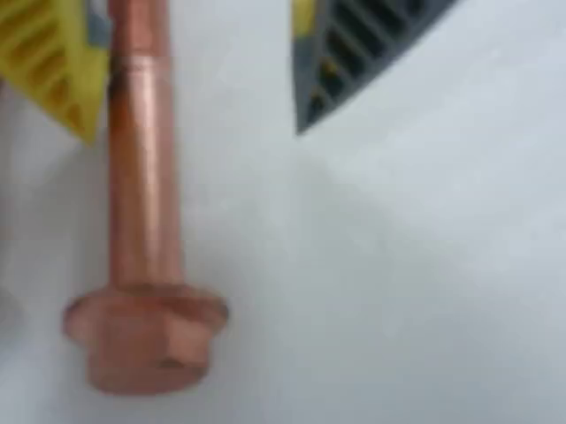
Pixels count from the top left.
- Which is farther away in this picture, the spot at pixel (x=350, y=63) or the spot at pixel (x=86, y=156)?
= spot at pixel (x=86, y=156)
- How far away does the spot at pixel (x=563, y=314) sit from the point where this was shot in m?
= 0.134
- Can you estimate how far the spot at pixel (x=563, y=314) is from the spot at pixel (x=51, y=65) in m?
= 0.166
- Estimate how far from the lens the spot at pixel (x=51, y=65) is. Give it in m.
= 0.086
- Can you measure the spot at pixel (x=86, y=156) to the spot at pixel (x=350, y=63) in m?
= 0.090
